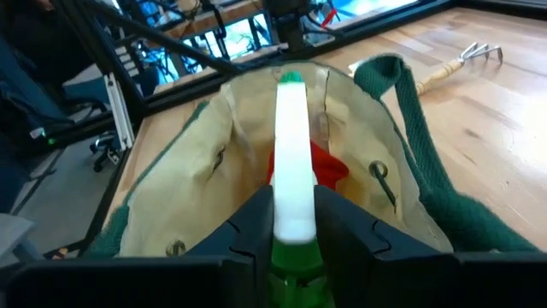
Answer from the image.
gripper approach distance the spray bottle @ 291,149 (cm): 1.3
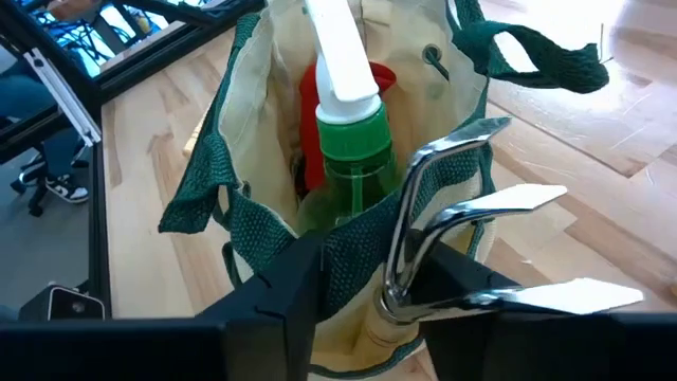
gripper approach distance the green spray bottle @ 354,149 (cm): 1.3
